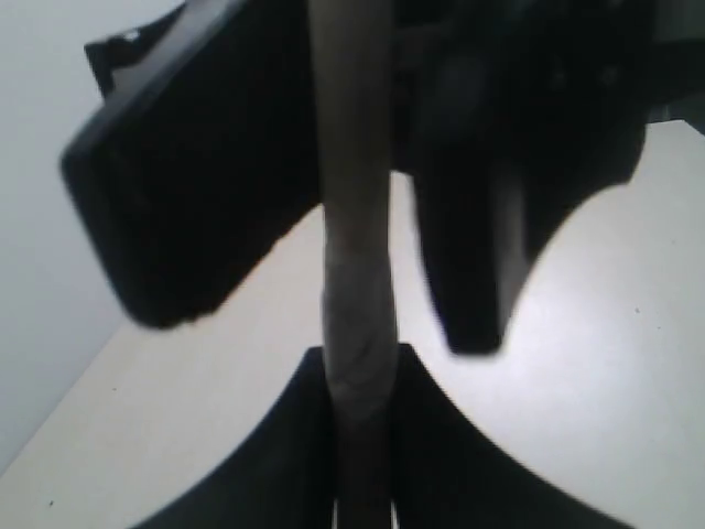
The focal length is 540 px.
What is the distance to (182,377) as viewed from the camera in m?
0.485

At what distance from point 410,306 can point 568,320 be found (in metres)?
0.137

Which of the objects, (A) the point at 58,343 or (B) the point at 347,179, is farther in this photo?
(A) the point at 58,343

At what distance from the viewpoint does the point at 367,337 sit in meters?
0.086

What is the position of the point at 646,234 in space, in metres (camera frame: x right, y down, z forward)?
(0.293, -0.006, 0.543)

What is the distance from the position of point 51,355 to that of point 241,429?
7.63 inches

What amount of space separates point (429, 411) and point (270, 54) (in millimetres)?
59

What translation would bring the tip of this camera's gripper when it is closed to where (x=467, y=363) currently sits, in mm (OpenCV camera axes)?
(91, 65, 308)

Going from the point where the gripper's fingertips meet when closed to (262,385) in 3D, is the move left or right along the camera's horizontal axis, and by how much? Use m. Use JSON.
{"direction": "left", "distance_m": 0.075}

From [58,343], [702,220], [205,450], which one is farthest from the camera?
[702,220]

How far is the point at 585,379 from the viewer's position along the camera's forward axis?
39.1cm

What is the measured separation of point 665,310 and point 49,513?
485mm

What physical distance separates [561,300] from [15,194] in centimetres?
46.7

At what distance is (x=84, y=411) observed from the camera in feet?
1.542

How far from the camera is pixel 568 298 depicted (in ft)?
1.563

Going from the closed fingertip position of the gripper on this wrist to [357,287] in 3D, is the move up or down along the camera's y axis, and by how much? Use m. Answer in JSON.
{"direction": "up", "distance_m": 0.025}

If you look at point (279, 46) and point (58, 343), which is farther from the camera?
point (58, 343)

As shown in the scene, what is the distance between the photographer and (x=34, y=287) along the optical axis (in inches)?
18.18

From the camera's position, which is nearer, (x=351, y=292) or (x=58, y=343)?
(x=351, y=292)

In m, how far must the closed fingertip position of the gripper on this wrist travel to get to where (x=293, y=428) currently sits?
0.038

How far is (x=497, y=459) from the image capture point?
0.239 feet

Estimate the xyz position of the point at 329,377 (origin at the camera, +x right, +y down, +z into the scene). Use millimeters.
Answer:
(-3, 23, 90)

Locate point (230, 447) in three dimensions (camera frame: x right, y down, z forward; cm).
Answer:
(-8.8, 15.3, 40.2)

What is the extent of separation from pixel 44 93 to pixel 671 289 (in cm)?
56.7

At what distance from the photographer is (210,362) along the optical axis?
1.630 feet

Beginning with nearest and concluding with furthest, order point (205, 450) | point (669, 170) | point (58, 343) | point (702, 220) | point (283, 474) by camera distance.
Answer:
point (283, 474)
point (205, 450)
point (58, 343)
point (702, 220)
point (669, 170)

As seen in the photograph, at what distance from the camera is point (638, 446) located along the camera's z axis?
13.22 inches
